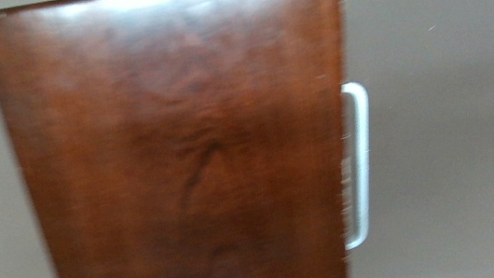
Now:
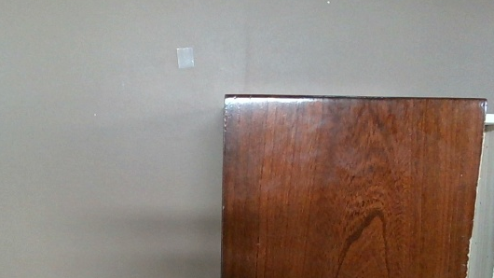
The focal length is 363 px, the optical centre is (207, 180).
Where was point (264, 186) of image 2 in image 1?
[59, 134]
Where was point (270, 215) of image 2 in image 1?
[78, 169]
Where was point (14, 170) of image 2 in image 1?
out of view
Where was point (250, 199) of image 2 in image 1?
[47, 153]
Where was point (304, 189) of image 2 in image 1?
[112, 130]
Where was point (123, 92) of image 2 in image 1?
out of view
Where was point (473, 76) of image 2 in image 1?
out of view
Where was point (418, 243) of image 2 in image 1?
[276, 176]
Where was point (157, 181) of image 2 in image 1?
hidden
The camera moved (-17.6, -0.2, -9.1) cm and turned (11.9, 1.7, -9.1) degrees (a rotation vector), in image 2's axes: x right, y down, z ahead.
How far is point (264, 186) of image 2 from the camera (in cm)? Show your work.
In image 1: (59, 134)
Lens distortion: small
With the camera's turn undone = (59, 134) rotated by (-11.9, -1.7, 9.1) degrees = (51, 186)
Parallax in x = 51 - 264 = -213 px
Pixels from centre = 51 - 207 = -156 px
Depth = (focal length * move right - pixels from centre * move ahead) / parallax = (363 * (-17.6) - (-156) * (-9.1)) / (-213) = (-6388.8 - 1419.6) / (-213) = -7808.4 / (-213) = 36.7 cm
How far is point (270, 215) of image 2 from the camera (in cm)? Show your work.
In image 1: (78, 169)
Lens distortion: small
With the camera's turn undone = (78, 169) rotated by (-11.9, -1.7, 9.1) degrees = (62, 223)
Parallax in x = 62 - 270 = -208 px
Pixels from centre = 62 - 207 = -145 px
Depth = (focal length * move right - pixels from centre * move ahead) / parallax = (363 * (-17.6) - (-145) * (-9.1)) / (-208) = (-6388.8 - 1319.5) / (-208) = -7708.3 / (-208) = 37.1 cm
